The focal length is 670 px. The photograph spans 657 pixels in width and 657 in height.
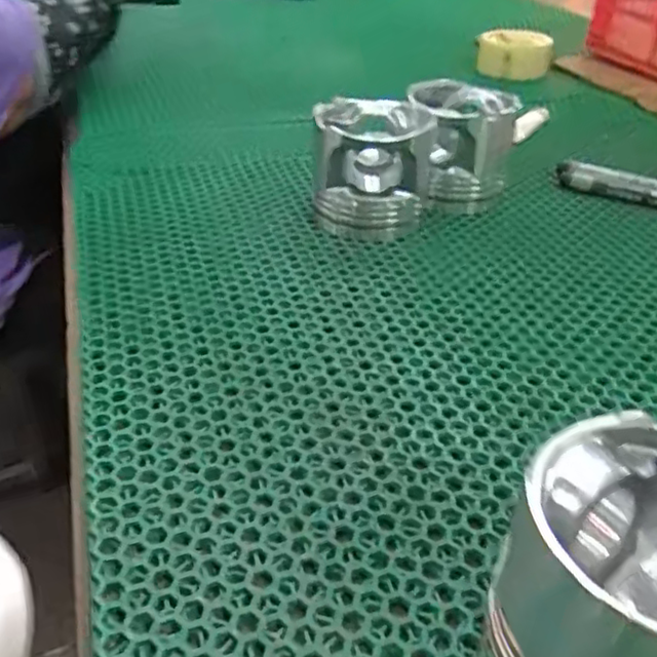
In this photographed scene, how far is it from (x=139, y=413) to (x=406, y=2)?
3.911 feet

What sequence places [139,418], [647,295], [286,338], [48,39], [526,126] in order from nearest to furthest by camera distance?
[139,418], [286,338], [647,295], [48,39], [526,126]

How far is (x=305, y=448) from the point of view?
356 millimetres

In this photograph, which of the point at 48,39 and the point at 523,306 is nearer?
the point at 523,306

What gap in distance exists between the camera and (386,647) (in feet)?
0.886

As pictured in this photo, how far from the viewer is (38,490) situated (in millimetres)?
1133

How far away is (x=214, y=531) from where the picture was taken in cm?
31.3

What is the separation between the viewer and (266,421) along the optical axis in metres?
0.370

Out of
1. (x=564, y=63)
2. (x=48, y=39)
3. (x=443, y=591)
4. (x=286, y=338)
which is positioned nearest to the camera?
(x=443, y=591)

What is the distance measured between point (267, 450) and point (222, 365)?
7.6 cm

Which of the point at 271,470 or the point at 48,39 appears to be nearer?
the point at 271,470

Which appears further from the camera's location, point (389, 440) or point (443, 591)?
point (389, 440)

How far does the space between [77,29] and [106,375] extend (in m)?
0.474

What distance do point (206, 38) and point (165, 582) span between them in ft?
3.977

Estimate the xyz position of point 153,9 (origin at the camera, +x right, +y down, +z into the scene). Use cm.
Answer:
(-31.7, -57.7, 120.8)

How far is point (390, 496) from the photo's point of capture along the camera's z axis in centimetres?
33.0

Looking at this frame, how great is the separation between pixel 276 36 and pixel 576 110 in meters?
0.691

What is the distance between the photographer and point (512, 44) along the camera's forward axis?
896 mm

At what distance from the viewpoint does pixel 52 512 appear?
113.0cm

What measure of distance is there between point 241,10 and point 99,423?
45.92 inches

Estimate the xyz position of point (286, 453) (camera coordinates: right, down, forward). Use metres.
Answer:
(-0.022, 0.066, 0.353)

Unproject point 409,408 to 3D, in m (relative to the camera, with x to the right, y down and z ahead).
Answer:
(0.046, 0.046, 0.382)

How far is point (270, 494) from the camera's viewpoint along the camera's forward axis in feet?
1.085
